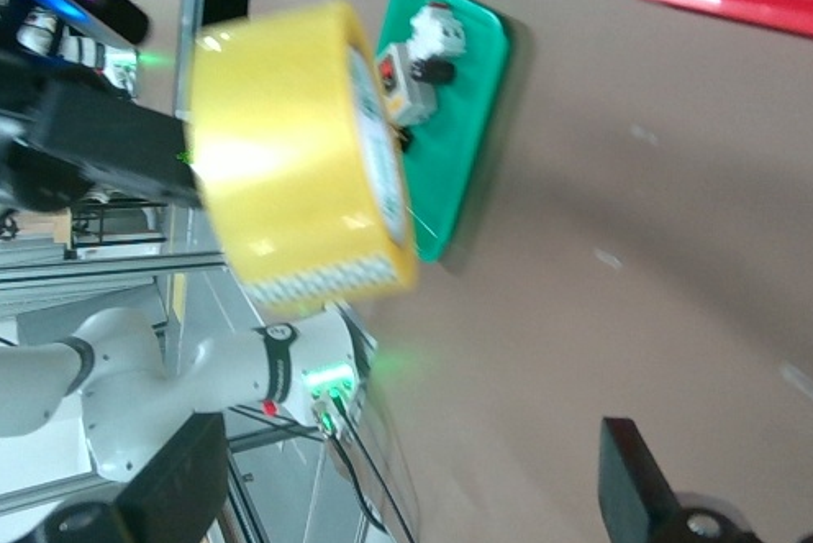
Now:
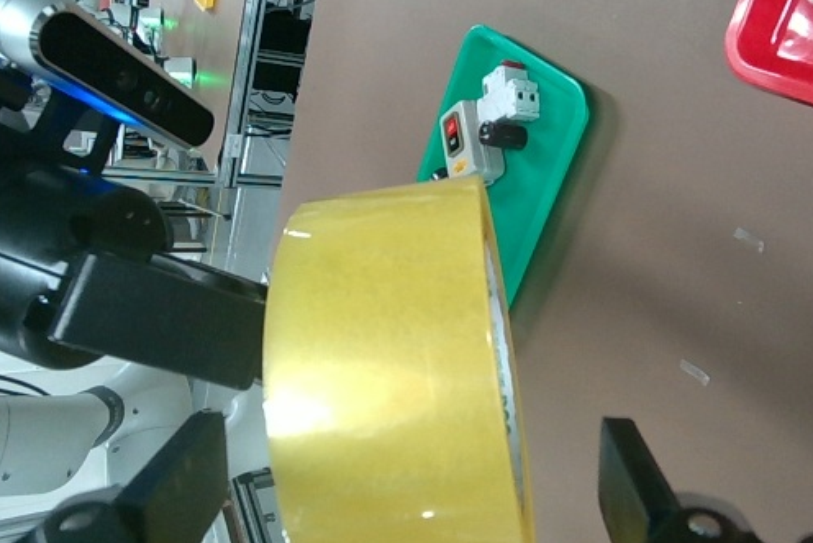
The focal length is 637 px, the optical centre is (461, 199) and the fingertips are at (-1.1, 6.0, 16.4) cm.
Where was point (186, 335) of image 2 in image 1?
[134, 140]
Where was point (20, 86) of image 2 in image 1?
out of view
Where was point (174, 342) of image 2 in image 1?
[126, 145]
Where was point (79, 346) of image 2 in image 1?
[57, 153]
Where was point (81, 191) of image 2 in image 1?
[38, 64]
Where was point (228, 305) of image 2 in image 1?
[163, 118]
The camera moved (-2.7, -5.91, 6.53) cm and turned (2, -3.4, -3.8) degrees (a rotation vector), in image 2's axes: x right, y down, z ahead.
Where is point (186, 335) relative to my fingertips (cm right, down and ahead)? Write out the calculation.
In image 1: (134, 140)
Lens distortion: small
Without the rotation = (134, 140) rotated by (-2, 3.4, 3.8) degrees = (185, 144)
Disparity in y = 144 - 335 = -191 px
Pixels from centre = 144 - 199 = -55 px
Depth = (focal length × move down - pixels from centre × move ahead) / disparity = (637 × (-5.91) - (-55) × 6.53) / (-191) = (-3764.67 - (-359.15)) / (-191) = -3405.52 / (-191) = 17.8 cm
Right of the camera = (x - centre x) × depth / focal length = (186 - 461) × 17.8 / 637 = -7.7 cm
Down from the camera = (y - centre y) × depth / focal length = (335 - 199) × 17.8 / 637 = 3.8 cm
Offset = (right, down, depth) - fingertips = (-7.7, 3.8, 17.8) - (-1.1, 6.0, 16.4) = (-6.6, -2.2, 1.4) cm
Between the fingers? no
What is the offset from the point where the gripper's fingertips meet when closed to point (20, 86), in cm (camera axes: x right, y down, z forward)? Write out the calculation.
In image 1: out of view, so can't triangulate
Estimated depth ≈ 22.7 cm
Right of the camera ≈ -15.9 cm
Down from the camera ≈ -4.1 cm
Offset = (right, down, depth) - fingertips = (-15.9, -4.1, 22.7) - (-1.1, 6.0, 16.4) = (-14.8, -10.1, 6.3) cm
Between the fingers? no
